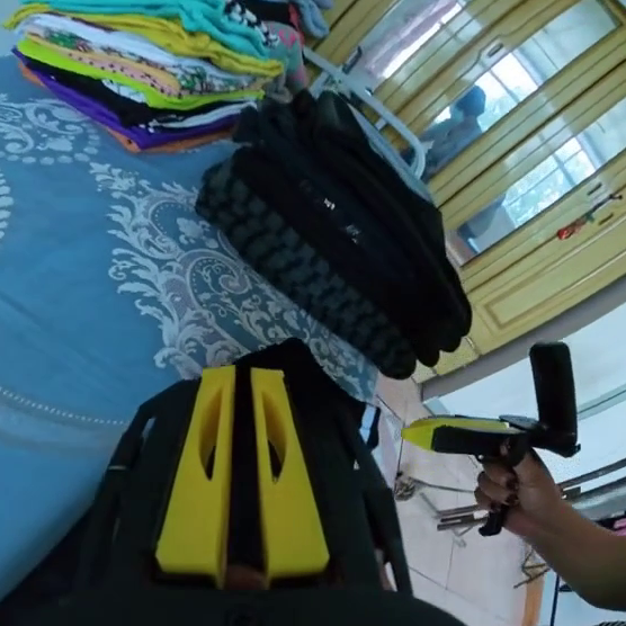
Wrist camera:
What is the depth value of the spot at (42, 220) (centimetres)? It's 23.7 cm away.
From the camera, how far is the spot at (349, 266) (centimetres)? The camera is 37.2 cm from the spot at (349, 266).
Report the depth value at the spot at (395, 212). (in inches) Roughly 13.8 in from the viewpoint.
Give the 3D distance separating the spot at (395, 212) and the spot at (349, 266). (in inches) Around 3.2 in, point to point.
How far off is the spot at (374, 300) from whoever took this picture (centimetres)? Around 38.7 cm.
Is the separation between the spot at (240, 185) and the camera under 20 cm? No.
